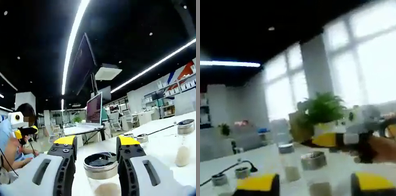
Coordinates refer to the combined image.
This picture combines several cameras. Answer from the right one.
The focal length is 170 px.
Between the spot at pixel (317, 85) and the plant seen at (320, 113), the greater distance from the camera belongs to the spot at pixel (317, 85).
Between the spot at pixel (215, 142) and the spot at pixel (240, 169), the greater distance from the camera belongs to the spot at pixel (215, 142).
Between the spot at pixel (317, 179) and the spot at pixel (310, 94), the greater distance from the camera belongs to the spot at pixel (310, 94).
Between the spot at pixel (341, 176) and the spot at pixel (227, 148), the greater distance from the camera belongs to the spot at pixel (227, 148).
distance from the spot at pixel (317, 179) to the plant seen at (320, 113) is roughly 88 cm
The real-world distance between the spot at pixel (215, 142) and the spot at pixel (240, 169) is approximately 123 cm.
